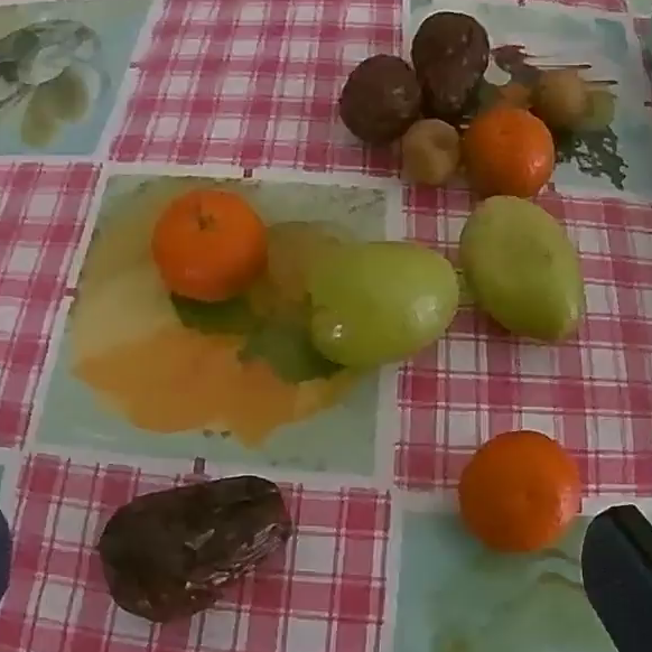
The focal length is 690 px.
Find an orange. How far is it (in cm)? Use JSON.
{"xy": [518, 483], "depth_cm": 17.8}
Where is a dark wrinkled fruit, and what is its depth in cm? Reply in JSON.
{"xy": [169, 549], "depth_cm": 17.3}
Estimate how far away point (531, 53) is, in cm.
29.9
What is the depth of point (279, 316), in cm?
23.8
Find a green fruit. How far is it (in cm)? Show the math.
Location: (518, 260)
Edge pixels: (487, 200), (557, 339)
Size in pixels = sqrt((557 - 487)**2 + (339 - 200)**2) = 156 px
Actual size ~ 5.0 cm
Depth = focal length * actual size / size in pixels = 690 * 5.0 / 156 = 22.1 cm
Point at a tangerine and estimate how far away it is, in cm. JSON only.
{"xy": [505, 149], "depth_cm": 23.7}
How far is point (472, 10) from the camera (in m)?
0.31
